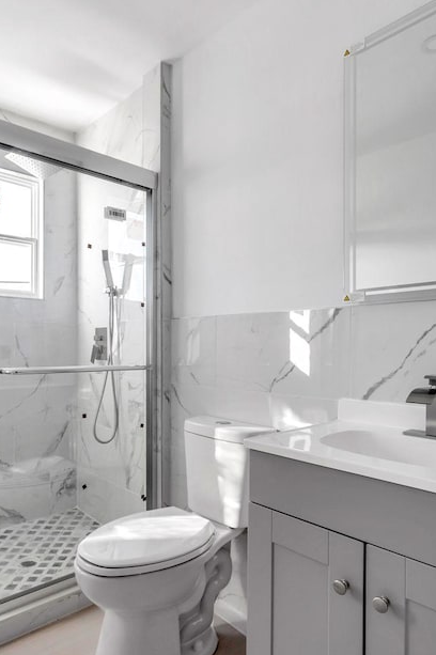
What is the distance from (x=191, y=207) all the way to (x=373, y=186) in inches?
35.2

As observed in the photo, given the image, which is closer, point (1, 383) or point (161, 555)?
point (161, 555)

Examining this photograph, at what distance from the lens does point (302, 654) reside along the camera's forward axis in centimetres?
108

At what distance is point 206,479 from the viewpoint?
67.5 inches

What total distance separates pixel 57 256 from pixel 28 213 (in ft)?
0.68

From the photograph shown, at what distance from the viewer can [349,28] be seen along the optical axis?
1.59m

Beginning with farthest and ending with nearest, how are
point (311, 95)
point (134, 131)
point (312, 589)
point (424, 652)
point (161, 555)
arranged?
point (134, 131) > point (311, 95) > point (161, 555) > point (312, 589) > point (424, 652)

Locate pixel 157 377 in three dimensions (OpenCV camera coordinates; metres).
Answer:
(-0.30, 0.24, 2.21)

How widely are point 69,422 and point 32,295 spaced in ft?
1.89

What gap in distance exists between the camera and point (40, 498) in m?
1.91

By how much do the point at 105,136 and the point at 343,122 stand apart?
161 centimetres

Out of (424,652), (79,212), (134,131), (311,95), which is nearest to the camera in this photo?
(424,652)

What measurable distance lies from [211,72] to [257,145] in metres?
0.49

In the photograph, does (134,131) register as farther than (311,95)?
Yes

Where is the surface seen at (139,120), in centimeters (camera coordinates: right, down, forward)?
(-42, -108, 244)

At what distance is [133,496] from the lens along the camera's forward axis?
2174 mm

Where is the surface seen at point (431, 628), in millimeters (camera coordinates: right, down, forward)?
(391, 559, 879)

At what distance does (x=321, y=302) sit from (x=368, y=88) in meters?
0.69

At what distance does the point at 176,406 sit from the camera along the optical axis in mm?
2181

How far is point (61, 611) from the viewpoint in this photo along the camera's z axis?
181cm

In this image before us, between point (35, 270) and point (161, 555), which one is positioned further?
point (35, 270)

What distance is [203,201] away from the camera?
2.09 metres

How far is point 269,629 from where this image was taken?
1153 mm
